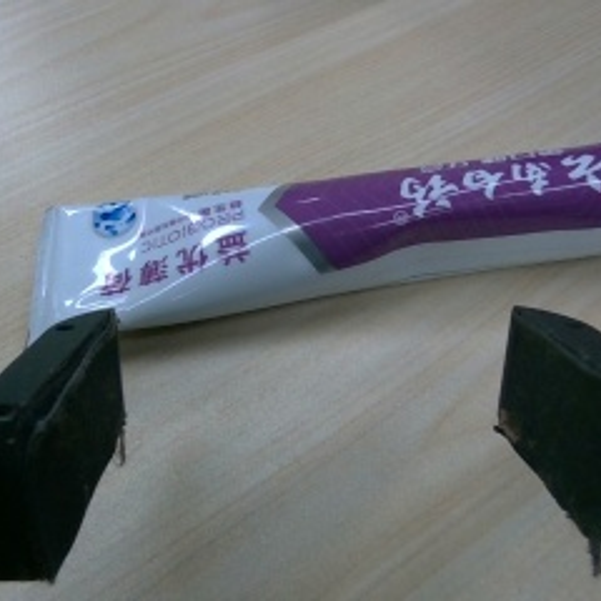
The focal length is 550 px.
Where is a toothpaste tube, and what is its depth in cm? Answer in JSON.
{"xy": [171, 259], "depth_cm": 13.7}
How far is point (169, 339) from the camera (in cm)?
14.4
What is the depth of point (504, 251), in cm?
13.9
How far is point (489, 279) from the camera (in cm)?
15.3
